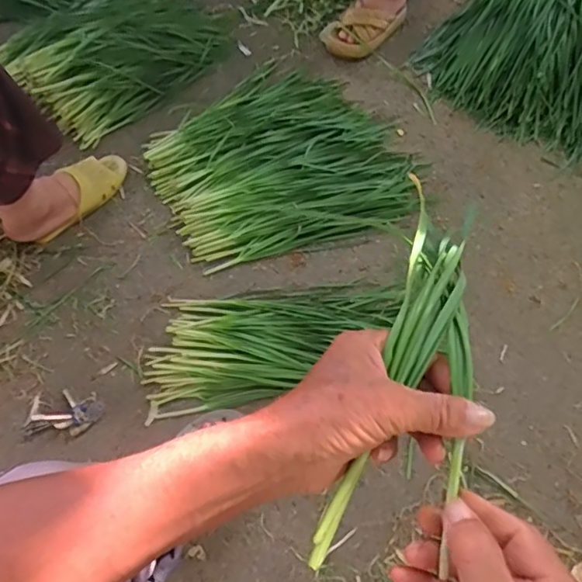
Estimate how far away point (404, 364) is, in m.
0.343
